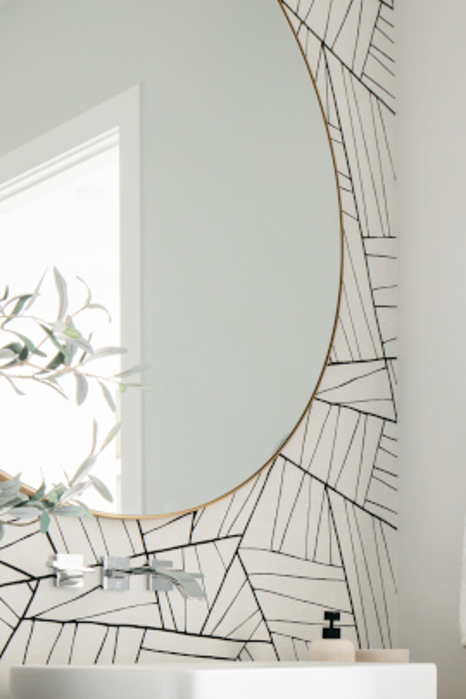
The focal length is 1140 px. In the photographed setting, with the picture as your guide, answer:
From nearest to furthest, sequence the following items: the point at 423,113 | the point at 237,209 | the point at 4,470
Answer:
the point at 4,470 → the point at 237,209 → the point at 423,113

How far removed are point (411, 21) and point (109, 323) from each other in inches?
44.1

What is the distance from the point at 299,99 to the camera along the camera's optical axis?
2.31 m

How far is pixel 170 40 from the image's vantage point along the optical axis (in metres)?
2.08

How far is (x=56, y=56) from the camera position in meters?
1.86

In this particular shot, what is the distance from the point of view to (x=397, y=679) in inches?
60.8

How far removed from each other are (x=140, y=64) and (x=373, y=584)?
1.07 meters

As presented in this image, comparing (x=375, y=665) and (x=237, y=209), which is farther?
(x=237, y=209)

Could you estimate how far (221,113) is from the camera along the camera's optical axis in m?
2.14

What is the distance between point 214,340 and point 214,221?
0.70 feet

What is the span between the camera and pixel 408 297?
2454 millimetres

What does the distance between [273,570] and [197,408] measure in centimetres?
35

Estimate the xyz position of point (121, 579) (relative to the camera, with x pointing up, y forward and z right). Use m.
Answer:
(-0.33, 1.59, -0.16)

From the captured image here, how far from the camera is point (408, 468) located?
237 cm

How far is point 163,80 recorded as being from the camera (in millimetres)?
2049

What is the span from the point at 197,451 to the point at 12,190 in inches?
20.5

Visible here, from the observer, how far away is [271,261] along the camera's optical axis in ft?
7.13

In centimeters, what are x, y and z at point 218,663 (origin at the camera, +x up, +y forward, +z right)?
(-54, 191, -2)

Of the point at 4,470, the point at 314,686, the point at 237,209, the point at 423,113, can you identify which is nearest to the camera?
the point at 314,686

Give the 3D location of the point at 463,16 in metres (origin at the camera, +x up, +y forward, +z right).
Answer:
(0.66, 2.47, 0.46)

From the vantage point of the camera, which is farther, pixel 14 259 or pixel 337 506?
pixel 337 506

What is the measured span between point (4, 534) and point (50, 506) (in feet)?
0.99

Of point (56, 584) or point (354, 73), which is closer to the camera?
point (56, 584)
